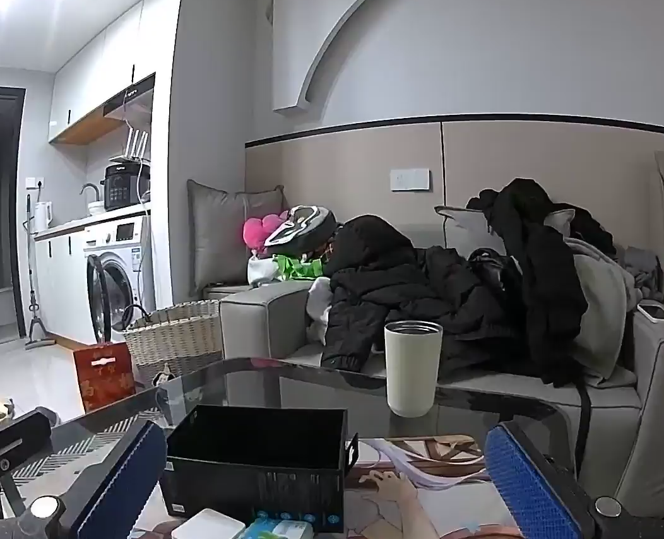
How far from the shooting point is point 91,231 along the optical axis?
5.942ft

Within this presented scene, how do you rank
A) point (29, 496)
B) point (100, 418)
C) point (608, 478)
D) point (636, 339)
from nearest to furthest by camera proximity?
point (29, 496)
point (100, 418)
point (608, 478)
point (636, 339)

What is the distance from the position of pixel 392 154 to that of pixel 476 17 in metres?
0.81

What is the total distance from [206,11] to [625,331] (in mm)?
2250

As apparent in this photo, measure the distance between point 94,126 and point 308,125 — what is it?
1.85 m

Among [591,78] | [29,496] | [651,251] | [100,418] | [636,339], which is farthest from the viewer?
[591,78]

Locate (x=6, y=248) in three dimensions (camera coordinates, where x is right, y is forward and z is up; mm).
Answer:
(-2812, 2484, 289)

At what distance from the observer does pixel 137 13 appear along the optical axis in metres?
1.90

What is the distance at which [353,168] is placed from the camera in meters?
1.73

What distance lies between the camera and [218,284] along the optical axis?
1.69 m

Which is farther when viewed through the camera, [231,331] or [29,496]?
[231,331]

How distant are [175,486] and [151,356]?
1.11 metres

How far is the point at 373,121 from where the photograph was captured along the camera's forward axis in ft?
5.54

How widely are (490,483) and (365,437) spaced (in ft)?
0.60

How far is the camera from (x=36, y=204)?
2444 mm

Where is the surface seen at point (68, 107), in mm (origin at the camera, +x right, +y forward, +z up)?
(-2046, 2345, 1357)

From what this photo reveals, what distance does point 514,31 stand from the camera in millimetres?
1354

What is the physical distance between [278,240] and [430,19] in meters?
1.28

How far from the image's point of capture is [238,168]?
1.96 meters

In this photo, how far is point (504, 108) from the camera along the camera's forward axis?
4.644 ft

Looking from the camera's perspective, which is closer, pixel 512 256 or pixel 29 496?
pixel 29 496

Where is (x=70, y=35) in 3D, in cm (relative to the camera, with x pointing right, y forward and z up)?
(-195.3, 204.8, 187.7)

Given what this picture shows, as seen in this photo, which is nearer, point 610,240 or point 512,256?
point 512,256
